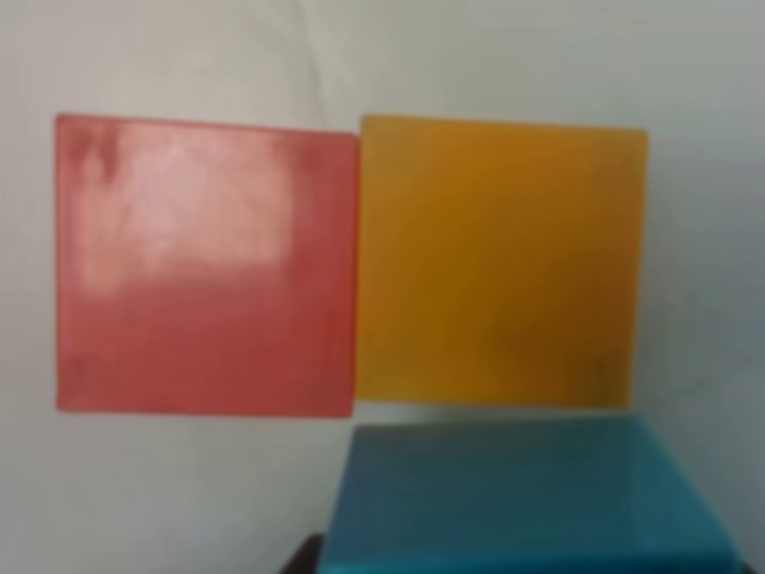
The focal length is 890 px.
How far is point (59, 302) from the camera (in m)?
0.12
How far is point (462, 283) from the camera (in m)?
0.12
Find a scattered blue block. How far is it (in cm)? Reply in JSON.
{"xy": [525, 560], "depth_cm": 8.9}
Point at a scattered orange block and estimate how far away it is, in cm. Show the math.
Position in the image: (499, 261)
Edges: (492, 405), (505, 122)
Apparent span = sqrt((505 - 492)^2 + (405 - 122)^2) = 283 px
Physical span ≈ 4.0 cm
Distance from the camera = focal length * physical span / apparent span = 890 * 4.0 / 283 = 12.6 cm
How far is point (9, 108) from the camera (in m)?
0.15
